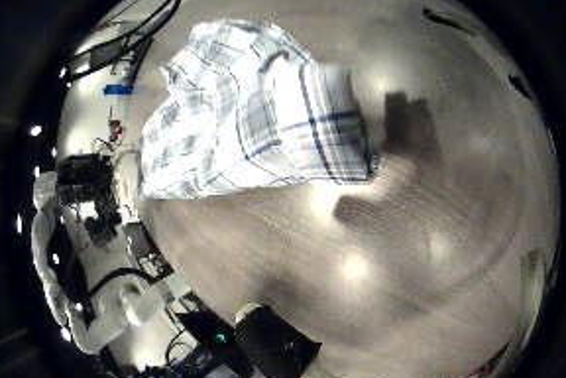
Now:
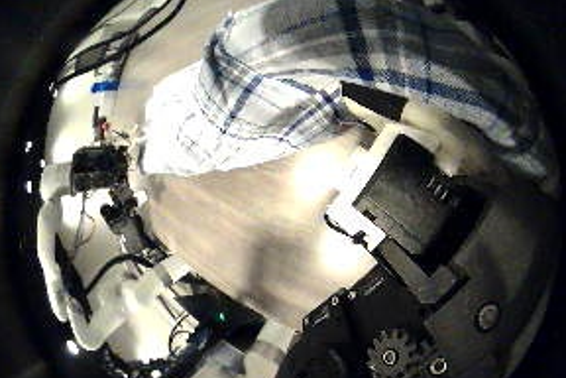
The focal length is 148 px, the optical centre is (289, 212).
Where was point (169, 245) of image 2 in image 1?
[172, 263]
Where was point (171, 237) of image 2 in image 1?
[174, 255]
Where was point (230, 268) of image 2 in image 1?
[233, 305]
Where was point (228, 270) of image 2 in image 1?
[231, 306]
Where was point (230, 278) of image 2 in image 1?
[233, 313]
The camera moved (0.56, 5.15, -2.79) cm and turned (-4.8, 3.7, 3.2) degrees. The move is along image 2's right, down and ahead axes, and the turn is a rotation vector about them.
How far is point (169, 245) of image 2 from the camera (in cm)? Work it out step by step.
Match in image 1: (172, 263)
Lens distortion: too large to triangulate
Depth ≈ 39.7 cm
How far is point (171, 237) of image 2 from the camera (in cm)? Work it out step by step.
Match in image 1: (174, 255)
Lens distortion: too large to triangulate
Depth ≈ 36.7 cm
